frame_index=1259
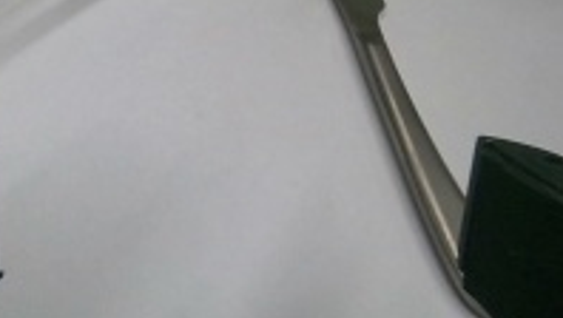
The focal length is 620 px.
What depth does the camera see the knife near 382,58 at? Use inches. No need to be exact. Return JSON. {"result_in": 9}
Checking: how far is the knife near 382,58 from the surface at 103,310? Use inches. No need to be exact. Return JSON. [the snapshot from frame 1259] {"result_in": 5}
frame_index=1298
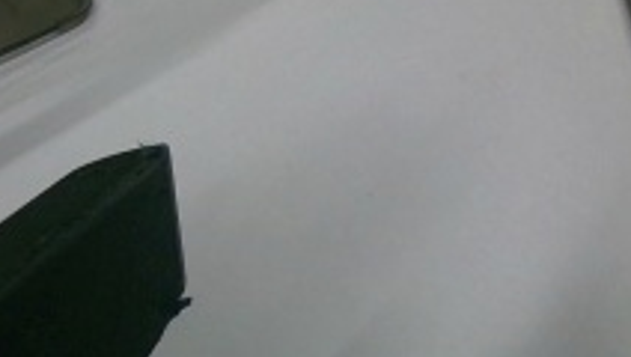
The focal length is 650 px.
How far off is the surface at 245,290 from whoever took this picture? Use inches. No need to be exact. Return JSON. {"result_in": 6}
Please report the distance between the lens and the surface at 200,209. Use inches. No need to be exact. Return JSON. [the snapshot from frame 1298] {"result_in": 6}
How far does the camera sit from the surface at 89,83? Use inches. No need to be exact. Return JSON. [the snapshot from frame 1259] {"result_in": 8}
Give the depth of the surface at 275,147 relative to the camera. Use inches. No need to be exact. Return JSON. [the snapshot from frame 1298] {"result_in": 7}
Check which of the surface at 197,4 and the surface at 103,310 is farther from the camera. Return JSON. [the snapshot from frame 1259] {"result": "surface at 197,4"}
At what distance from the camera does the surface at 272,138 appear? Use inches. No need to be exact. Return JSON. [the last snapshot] {"result_in": 7}
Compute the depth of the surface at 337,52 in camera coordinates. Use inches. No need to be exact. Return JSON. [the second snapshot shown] {"result_in": 7}
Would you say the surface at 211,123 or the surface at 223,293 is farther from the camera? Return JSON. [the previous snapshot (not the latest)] {"result": "surface at 211,123"}
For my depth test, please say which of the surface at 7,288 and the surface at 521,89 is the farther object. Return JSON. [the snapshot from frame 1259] {"result": "surface at 521,89"}
